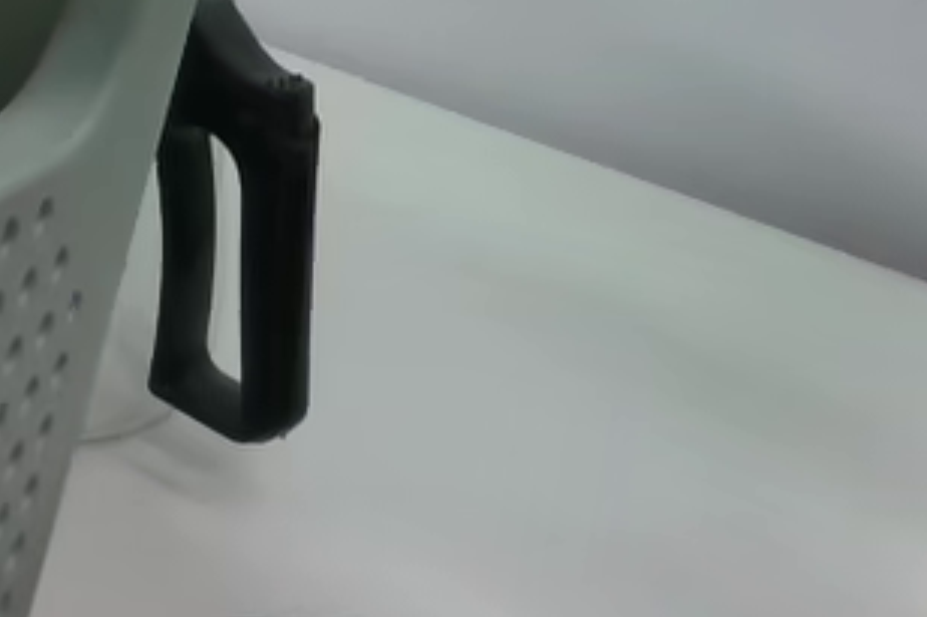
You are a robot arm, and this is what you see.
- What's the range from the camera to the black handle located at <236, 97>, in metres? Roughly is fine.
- about 0.44 m
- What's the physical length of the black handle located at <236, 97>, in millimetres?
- about 105 mm
